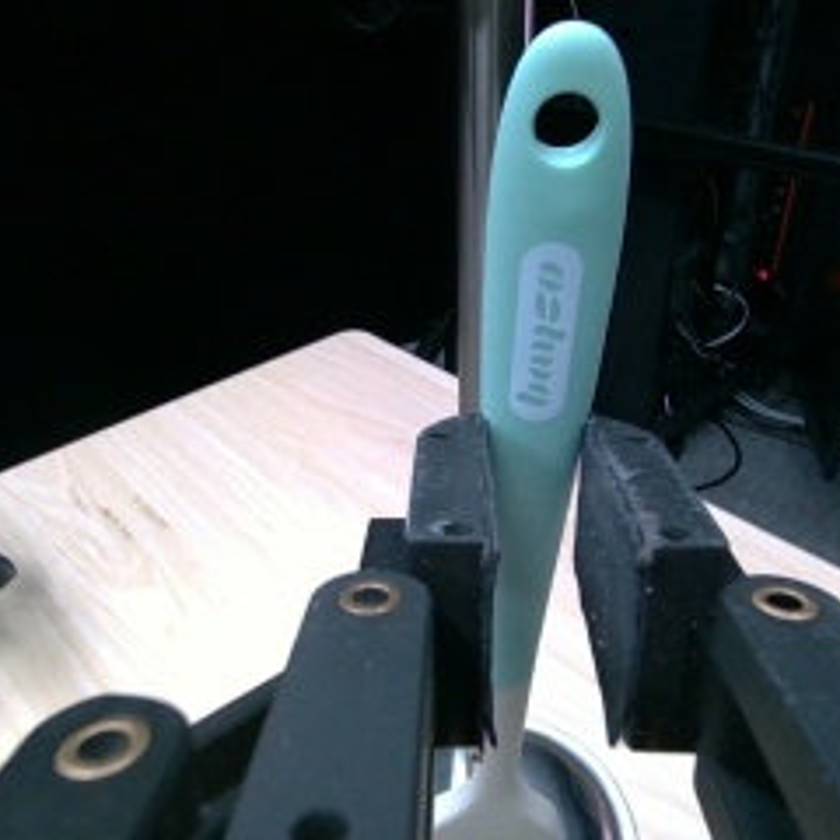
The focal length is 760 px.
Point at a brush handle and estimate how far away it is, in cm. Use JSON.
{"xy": [558, 183], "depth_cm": 8.3}
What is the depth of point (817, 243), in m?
1.475
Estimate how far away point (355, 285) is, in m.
1.603
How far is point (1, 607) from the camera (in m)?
0.511
